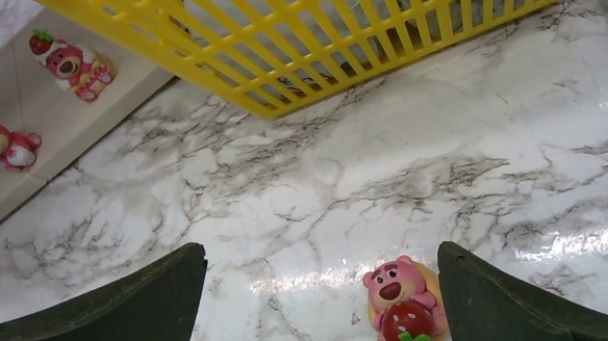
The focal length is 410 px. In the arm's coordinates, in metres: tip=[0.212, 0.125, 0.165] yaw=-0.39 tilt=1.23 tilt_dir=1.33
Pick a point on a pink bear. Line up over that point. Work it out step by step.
Pink bear: at (397, 283)
Spot straight below the gripper: (402, 287)
Gap right in the picture ≈ -0.003 m
Gap up in the picture ≈ 0.002 m
Picture right, in the arm's axes = (cos(yaw), sin(yaw)) = (cos(-0.39), sin(-0.39)) = (0.925, -0.380)
Picture up, in the arm's axes = (-sin(yaw), cos(yaw)) = (0.380, 0.925)
Move = gap right · picture right + gap up · picture up = -0.003 · (0.925, -0.380) + 0.002 · (0.380, 0.925) = (-0.002, 0.003) m
New position = tip + move = (0.212, 0.125) + (-0.002, 0.003) = (0.210, 0.128) m
Distance to move = √((-0.002)² + 0.003²) = 0.004 m
Lined up before moving (within 0.02 m)? 0.004 < 0.02, so yes
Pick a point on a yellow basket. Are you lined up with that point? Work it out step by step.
Yellow basket: at (287, 47)
Spot straight below the gripper: (402, 287)
Gap right in the picture ≈ -0.052 m
Gap up in the picture ≈ 0.153 m
Picture right, in the arm's axes = (cos(yaw), sin(yaw)) = (cos(-0.39), sin(-0.39)) = (0.925, -0.380)
Picture up, in the arm's axes = (-sin(yaw), cos(yaw)) = (0.380, 0.925)
Move = gap right · picture right + gap up · picture up = -0.052 · (0.925, -0.380) + 0.153 · (0.380, 0.925) = (0.010, 0.161) m
New position = tip + move = (0.212, 0.125) + (0.010, 0.161) = (0.222, 0.286) m
Distance to move = √(0.010² + 0.161²) = 0.161 m
Lined up (within 0.02 m)? 0.161 ≥ 0.02, so no
